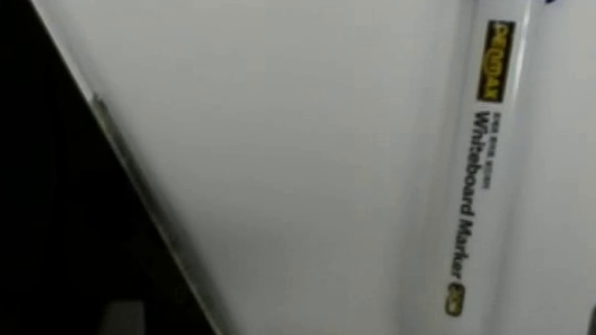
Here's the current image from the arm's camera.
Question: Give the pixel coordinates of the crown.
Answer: I can't tell, because I don't see any crown.

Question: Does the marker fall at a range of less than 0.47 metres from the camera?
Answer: yes

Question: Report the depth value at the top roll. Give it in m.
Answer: I don't see the top roll anywhere in the frame.

